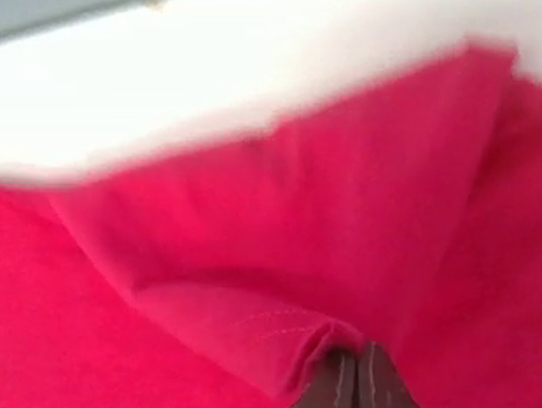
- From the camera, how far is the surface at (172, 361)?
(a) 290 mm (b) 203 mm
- (a) 290 mm
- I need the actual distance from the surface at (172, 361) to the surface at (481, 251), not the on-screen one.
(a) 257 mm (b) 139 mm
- (b) 139 mm
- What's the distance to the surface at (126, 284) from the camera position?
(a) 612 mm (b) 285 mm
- (b) 285 mm
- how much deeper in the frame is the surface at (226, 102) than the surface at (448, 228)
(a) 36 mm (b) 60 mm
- (b) 60 mm
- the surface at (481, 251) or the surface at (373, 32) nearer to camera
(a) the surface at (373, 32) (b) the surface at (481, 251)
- (b) the surface at (481, 251)
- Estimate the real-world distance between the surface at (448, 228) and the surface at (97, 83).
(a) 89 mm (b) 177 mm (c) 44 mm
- (b) 177 mm
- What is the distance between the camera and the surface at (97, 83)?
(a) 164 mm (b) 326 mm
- (b) 326 mm
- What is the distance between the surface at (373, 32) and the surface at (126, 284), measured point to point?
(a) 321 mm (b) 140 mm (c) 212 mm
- (b) 140 mm
